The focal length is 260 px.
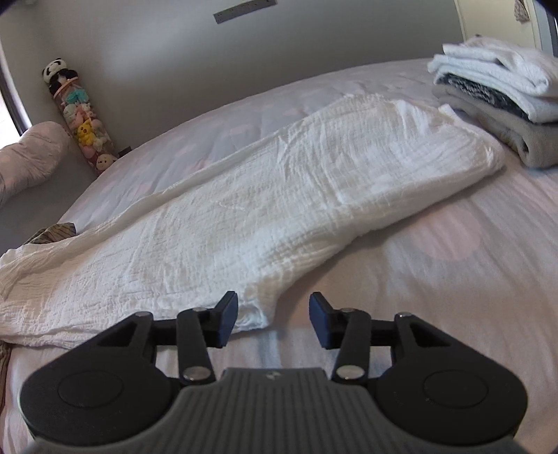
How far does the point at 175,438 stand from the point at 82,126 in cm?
225.5

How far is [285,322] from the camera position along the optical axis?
206 millimetres

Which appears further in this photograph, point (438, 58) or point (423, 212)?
point (438, 58)

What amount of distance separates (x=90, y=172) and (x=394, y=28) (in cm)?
265.3

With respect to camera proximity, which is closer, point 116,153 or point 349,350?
point 349,350

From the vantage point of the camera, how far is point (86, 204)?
0.779 meters

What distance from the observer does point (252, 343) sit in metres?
0.202

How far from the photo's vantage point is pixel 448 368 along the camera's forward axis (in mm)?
51

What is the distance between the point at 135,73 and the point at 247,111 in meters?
1.391

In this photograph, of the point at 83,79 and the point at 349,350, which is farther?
the point at 83,79

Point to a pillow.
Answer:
[28, 157]

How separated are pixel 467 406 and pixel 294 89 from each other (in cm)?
105.5

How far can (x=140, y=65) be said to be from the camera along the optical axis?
56.95 inches

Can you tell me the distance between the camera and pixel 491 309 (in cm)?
14.9

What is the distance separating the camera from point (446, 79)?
0.339 meters

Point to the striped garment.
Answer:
[52,232]

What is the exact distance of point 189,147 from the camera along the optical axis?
28.36 inches

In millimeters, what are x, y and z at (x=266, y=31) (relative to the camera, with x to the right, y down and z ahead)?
(-57, -1383, 1383)

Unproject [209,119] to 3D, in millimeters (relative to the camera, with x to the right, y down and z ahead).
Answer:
(-263, -462, 953)
